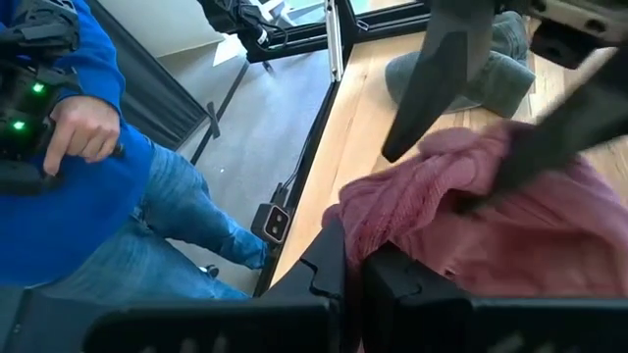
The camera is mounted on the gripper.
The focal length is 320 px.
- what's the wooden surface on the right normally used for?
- it's a tabletop, used for putting things on while you work.
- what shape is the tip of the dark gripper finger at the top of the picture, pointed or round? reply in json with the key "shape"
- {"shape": "pointed"}
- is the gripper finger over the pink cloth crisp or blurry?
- a bit blurry
- Checking: how far is the spot at x=365, y=227 from the table at x=339, y=142?
- 45.3cm
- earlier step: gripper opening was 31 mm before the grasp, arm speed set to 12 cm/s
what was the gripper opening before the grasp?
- 31 mm
- Can you tell how far the spot at x=365, y=227 is from the camera?
- 9.1cm
